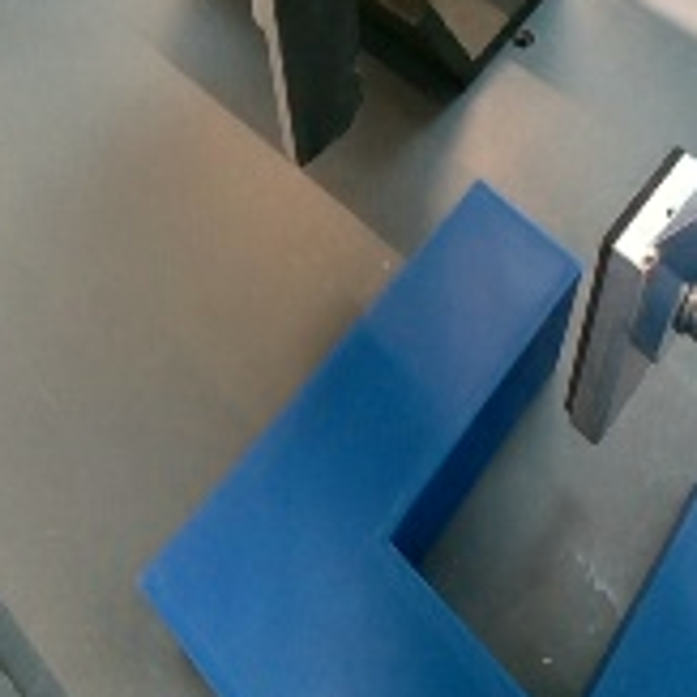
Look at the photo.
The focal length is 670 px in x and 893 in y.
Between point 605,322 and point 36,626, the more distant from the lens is point 36,626.
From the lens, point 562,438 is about 0.161 m away.
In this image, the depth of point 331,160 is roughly 0.206 m.
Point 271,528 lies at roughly 0.125 m from the camera.
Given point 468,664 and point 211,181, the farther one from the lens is point 211,181.
